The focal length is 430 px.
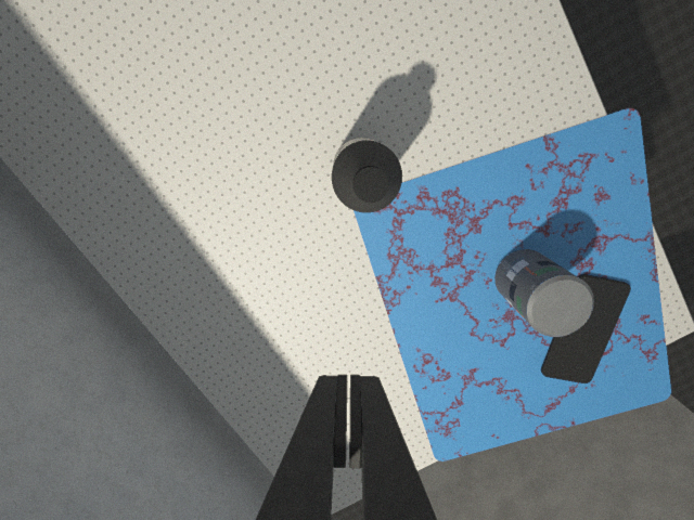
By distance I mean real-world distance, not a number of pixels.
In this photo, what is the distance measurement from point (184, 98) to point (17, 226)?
27.0cm

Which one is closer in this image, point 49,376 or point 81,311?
point 49,376

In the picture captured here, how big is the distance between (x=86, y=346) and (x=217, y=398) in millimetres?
189

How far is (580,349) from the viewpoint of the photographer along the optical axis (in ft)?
1.96

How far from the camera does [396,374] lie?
616 millimetres

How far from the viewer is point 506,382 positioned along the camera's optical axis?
622 millimetres

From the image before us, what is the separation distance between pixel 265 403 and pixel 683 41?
1.57 meters

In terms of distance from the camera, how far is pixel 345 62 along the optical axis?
0.49 metres

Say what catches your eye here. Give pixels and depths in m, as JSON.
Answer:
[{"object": "bottle", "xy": [368, 177], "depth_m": 0.357}, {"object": "can", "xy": [544, 293], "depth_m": 0.462}, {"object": "phone", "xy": [591, 338], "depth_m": 0.594}]

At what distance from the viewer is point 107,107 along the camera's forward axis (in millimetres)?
502

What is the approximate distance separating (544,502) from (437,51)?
0.83 m

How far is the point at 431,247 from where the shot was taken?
55.9cm

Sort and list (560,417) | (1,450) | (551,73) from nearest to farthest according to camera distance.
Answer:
(1,450) → (551,73) → (560,417)

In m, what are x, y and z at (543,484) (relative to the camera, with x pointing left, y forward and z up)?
(-0.396, 0.860, -0.452)

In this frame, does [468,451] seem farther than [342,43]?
Yes

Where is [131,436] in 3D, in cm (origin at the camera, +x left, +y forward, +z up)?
(26.1, 51.9, -21.4)

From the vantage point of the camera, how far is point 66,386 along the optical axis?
1.564 ft

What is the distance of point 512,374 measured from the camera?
0.62 metres
